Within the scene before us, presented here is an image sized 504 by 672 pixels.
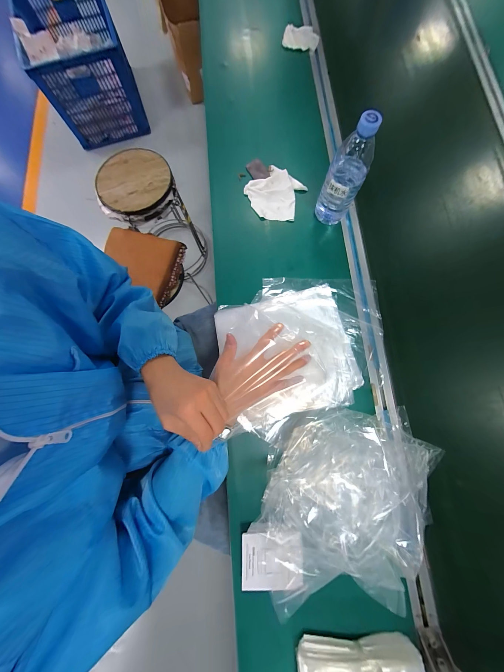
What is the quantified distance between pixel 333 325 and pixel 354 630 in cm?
51.1

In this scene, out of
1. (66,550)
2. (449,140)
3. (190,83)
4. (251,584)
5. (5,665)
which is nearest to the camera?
(5,665)

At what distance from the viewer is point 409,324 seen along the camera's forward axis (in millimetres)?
1271

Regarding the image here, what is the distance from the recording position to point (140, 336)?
33.1 centimetres

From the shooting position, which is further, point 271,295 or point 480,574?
point 480,574

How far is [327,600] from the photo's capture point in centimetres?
38.2

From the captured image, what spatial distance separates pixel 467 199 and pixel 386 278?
48.6 centimetres

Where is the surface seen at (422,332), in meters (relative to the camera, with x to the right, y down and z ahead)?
(0.917, -0.021, 1.201)

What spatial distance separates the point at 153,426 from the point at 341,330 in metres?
0.413

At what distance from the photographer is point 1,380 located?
16.6 cm

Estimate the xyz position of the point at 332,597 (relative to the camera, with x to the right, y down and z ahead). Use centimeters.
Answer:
(13.7, 44.8, 38.3)

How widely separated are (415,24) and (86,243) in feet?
6.087

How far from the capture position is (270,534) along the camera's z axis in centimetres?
36.9

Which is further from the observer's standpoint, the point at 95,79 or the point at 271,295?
the point at 95,79

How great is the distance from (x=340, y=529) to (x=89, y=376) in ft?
1.483

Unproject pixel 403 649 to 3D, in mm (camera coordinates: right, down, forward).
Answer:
(239, 494, 352)

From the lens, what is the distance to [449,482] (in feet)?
2.704

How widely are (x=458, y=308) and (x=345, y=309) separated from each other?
1.092 meters

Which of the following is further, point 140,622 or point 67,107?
point 140,622

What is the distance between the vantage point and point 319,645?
0.358m

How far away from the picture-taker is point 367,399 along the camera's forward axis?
451mm

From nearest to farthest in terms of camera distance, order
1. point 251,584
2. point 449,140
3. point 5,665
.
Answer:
point 5,665
point 251,584
point 449,140

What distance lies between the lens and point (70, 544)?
0.224m
